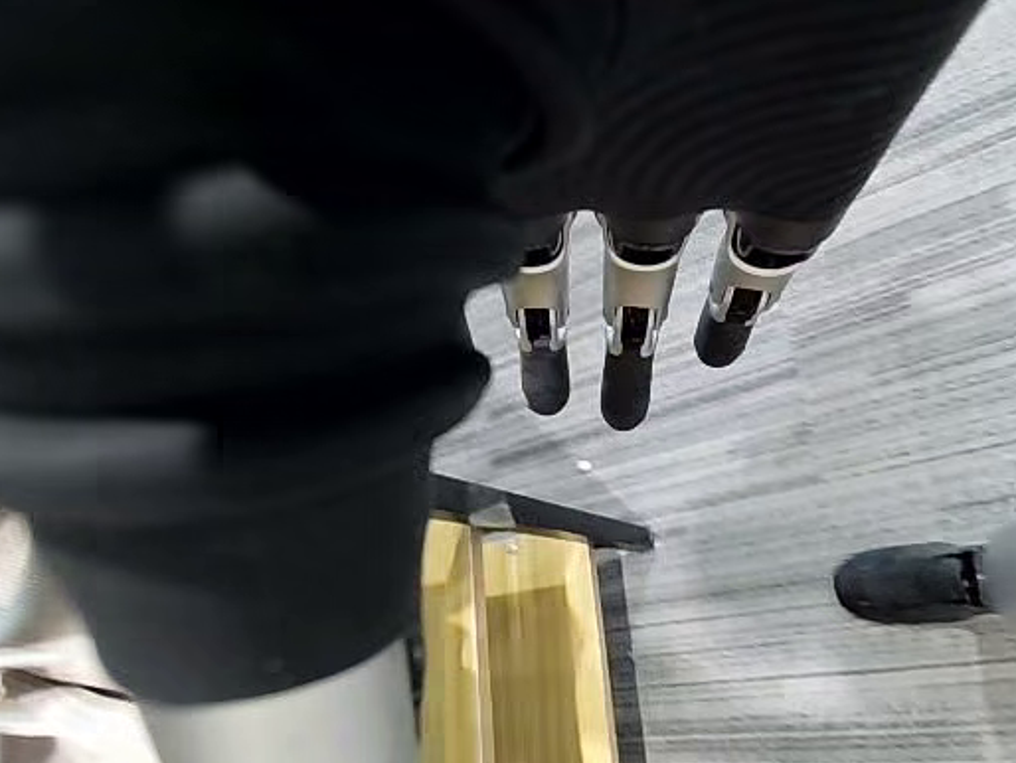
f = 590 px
Prompt: Looking at the picture, what's the actual width of the black shoe? [cm] Round it.
Response: 6 cm.

